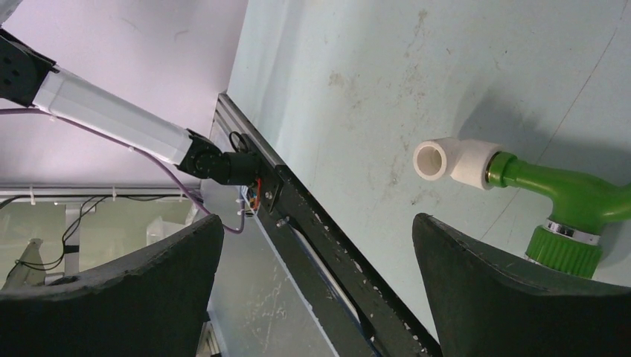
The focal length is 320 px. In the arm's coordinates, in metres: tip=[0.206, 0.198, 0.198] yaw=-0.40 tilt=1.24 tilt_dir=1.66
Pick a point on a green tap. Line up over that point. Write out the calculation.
Green tap: pixel (590, 201)
Where the gripper would land: (507, 213)
Gap right in the picture ~ 0.061 m
Gap up in the picture ~ 0.007 m
Picture right, in the arm's axes = (cos(yaw), sin(yaw)) = (cos(-0.40), sin(-0.40)) = (0.921, -0.389)
Picture up, in the arm's axes = (-sin(yaw), cos(yaw)) = (0.389, 0.921)
Move = gap right * picture right + gap up * picture up = 0.061 * (0.921, -0.389) + 0.007 * (0.389, 0.921) = (0.059, -0.017) m
New position = tip + move = (0.206, 0.198) + (0.059, -0.017) = (0.265, 0.181) m
Distance to move = sqrt(0.059**2 + (-0.017)**2) = 0.061 m
Lined up before the move (within 0.02 m)? 0.061 >= 0.02, so no
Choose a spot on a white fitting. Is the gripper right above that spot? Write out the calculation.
White fitting: pixel (450, 156)
Where the gripper would land: (507, 213)
Gap right in the picture ~ -0.020 m
Gap up in the picture ~ 0.045 m
Picture right, in the arm's axes = (cos(yaw), sin(yaw)) = (cos(-0.40), sin(-0.40)) = (0.921, -0.389)
Picture up, in the arm's axes = (-sin(yaw), cos(yaw)) = (0.389, 0.921)
Move = gap right * picture right + gap up * picture up = -0.020 * (0.921, -0.389) + 0.045 * (0.389, 0.921) = (-0.001, 0.049) m
New position = tip + move = (0.206, 0.198) + (-0.001, 0.049) = (0.205, 0.247) m
Distance to move = sqrt((-0.001)**2 + 0.049**2) = 0.049 m
Lined up (within 0.02 m)? 0.049 >= 0.02, so no
